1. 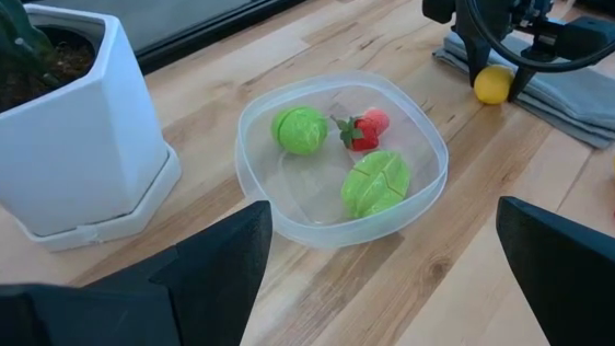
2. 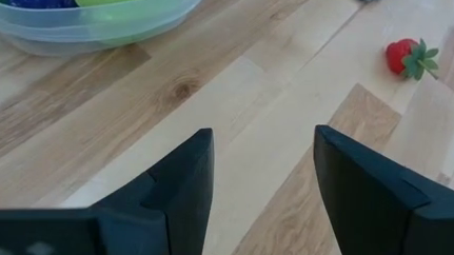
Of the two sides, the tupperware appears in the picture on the left.
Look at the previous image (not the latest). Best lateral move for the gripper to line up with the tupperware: right.
